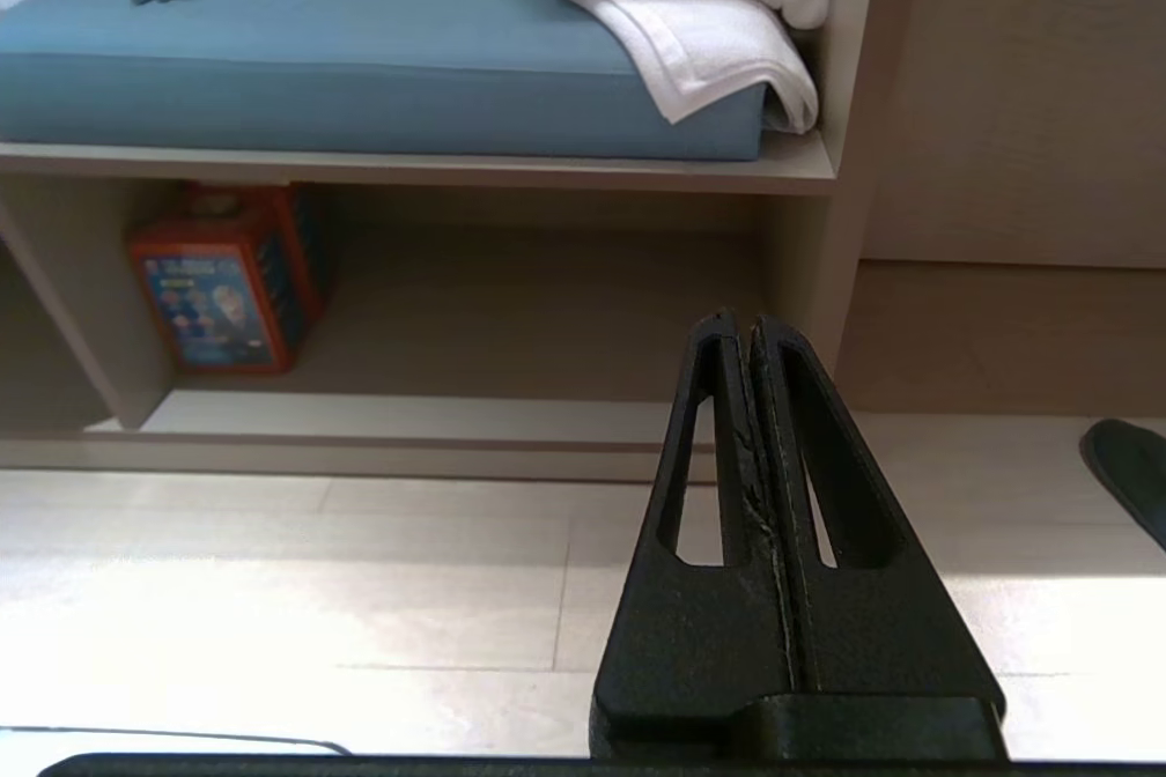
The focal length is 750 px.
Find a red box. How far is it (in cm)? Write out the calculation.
Position in the image: (208, 252)
Edges: (190, 200), (250, 371)
Apparent size = √((250 − 190)² + (371 − 200)²) = 181 px
Actual size ≈ 21.9 cm
Depth = focal length × actual size ÷ apparent size = 750 × 21.9 ÷ 181 = 90.7 cm
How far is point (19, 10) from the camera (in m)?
0.673
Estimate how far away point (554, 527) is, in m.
0.896
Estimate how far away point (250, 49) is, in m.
0.643
